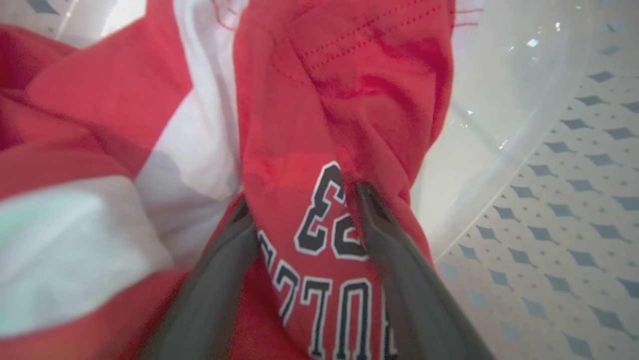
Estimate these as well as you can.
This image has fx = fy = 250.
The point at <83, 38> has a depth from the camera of 9.9 cm.
